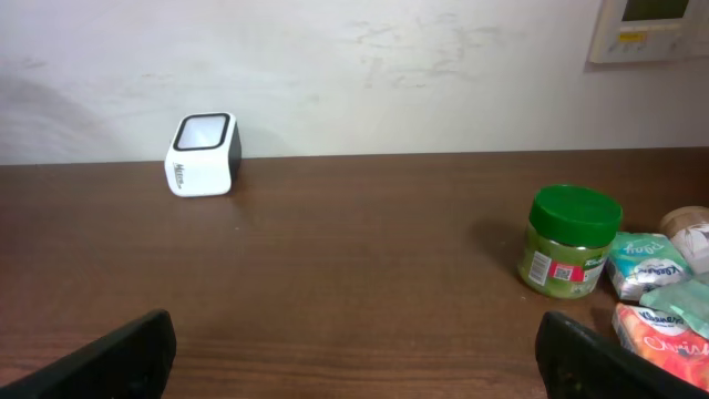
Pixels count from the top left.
Tell which is farther away: pixel (401, 152) or pixel (239, 257). Answer in a sentence.
Pixel (401, 152) is the more distant one.
Determine the distance from pixel (201, 231) to pixel (93, 244). Measure in cm. Tell me briefly.
12.8 cm or so.
How far is pixel (239, 257) from pixel (616, 119)? Measure in cm. Tell me briefly.
Close to 61.8 cm.
Depth comparison between pixel (697, 169) and pixel (93, 244): which is farther? Answer in a sentence.
Pixel (697, 169) is more distant.
